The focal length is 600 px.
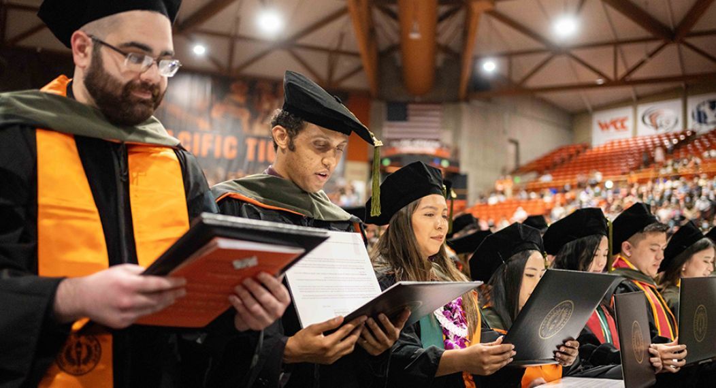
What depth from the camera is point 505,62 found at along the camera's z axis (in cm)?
1794

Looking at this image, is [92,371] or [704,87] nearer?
[92,371]

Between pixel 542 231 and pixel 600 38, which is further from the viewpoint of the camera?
pixel 600 38

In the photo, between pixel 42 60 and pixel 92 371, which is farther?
pixel 42 60

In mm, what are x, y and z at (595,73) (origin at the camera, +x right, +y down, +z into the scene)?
(6514, -3308, 16562)

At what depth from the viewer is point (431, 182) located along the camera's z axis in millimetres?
2709

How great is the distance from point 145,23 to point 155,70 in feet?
0.38

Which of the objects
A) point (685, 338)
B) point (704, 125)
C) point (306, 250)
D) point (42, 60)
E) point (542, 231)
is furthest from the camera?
point (704, 125)

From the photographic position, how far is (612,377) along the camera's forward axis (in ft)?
9.98

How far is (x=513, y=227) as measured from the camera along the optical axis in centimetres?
317

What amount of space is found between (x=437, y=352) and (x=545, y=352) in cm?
56

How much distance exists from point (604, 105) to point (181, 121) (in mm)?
14182

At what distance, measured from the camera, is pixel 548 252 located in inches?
151

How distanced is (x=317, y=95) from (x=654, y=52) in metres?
15.8

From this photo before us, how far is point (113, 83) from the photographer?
1388mm

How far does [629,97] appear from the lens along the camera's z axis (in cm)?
2006

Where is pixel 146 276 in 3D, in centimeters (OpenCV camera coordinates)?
(-37, 14, 105)

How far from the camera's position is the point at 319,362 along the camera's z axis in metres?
1.66

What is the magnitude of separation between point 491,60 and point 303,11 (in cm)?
530

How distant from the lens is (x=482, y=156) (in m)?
19.0

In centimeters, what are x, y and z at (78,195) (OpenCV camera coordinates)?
(-60, 0, 130)

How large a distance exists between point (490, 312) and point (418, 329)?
30.5 inches

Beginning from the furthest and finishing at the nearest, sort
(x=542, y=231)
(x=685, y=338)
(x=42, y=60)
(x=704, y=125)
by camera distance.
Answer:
(x=704, y=125) > (x=42, y=60) > (x=542, y=231) > (x=685, y=338)
